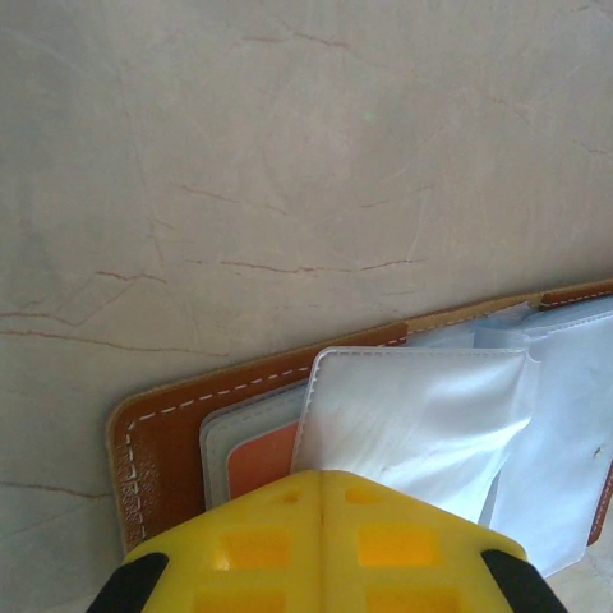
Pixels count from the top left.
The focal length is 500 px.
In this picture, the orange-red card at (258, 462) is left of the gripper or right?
left

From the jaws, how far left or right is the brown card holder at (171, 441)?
left 2.3 centimetres

